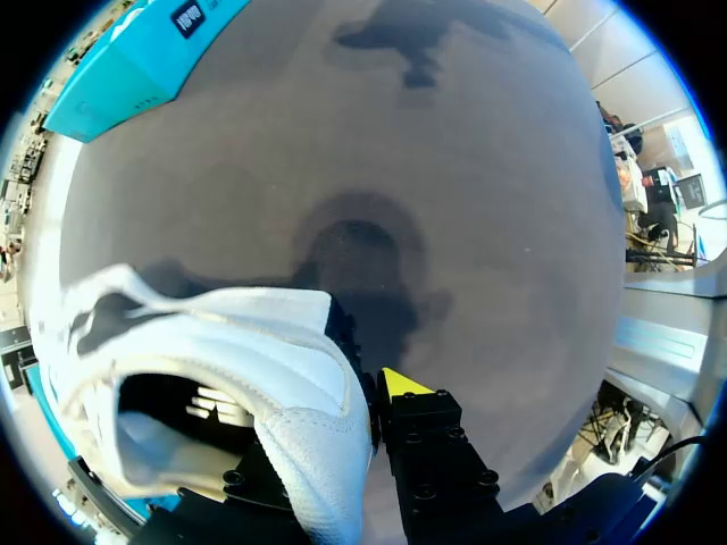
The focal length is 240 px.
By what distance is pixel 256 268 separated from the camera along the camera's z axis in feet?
0.573

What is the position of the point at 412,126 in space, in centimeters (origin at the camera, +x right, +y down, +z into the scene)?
(4.4, -13.0, 17.3)

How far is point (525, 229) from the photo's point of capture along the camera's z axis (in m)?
0.183

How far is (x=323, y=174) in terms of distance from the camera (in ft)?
0.567

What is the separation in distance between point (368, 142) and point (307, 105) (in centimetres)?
6.9

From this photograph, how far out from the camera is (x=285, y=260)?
175 millimetres

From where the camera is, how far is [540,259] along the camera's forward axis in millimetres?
185

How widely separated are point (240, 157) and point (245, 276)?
0.340 feet

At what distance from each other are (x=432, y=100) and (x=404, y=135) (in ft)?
0.182

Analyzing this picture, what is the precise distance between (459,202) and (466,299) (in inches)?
3.12

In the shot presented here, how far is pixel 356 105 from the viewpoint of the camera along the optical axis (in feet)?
0.558

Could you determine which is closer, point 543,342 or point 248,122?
point 248,122

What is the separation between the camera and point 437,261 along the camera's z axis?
18.0cm

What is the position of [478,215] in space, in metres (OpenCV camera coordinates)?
(0.098, -0.053, 0.180)

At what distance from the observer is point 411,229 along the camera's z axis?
17.8 centimetres

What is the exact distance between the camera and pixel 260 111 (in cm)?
16.6

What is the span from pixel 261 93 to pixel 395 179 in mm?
159

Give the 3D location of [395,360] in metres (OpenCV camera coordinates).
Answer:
(0.027, 0.066, 0.183)

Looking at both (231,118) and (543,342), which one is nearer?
(231,118)
